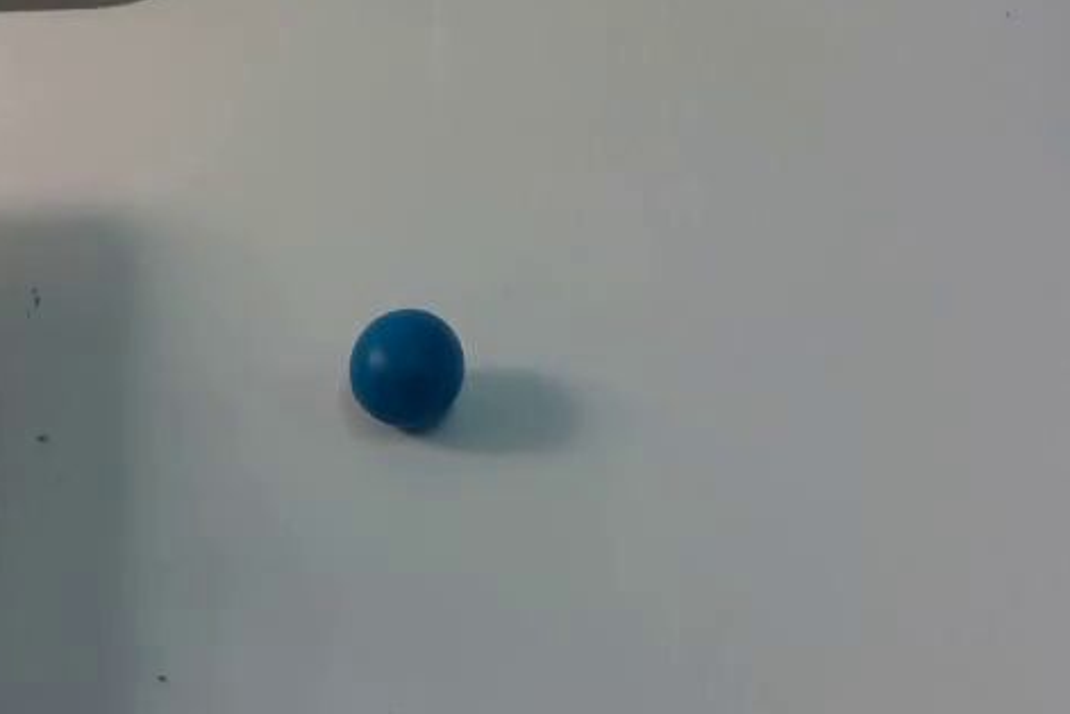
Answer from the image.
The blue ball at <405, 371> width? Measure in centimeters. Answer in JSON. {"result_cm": 4.1}
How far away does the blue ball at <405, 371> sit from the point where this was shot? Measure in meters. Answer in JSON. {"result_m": 0.502}
